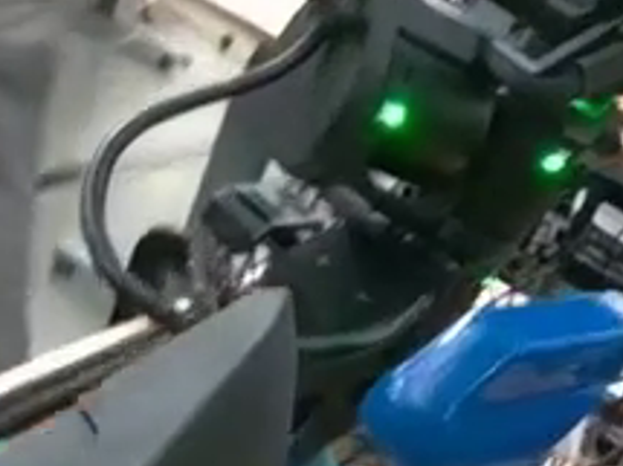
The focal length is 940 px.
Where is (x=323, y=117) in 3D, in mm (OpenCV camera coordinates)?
(5, -41, 327)

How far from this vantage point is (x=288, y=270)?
0.362 meters

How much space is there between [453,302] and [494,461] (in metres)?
0.132

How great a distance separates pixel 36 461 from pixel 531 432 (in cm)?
18.8

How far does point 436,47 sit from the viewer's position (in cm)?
31.5

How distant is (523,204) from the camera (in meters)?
0.353

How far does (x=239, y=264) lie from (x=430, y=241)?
9.3 cm

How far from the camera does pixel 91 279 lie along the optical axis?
7.655ft

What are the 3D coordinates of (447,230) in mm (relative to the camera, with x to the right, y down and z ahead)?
(53, -1, 361)

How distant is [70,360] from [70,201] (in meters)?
2.124

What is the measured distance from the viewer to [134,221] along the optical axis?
267.1 centimetres

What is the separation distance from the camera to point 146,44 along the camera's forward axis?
392.0 cm

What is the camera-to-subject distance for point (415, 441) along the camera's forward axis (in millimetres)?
228

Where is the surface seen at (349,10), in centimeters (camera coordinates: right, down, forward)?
(1.4, -7.8, 32.6)

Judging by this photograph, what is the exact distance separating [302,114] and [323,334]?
0.078 metres

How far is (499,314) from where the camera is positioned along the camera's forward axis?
0.235 meters

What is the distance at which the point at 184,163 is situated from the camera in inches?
122.76

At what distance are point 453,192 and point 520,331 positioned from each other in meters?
0.129
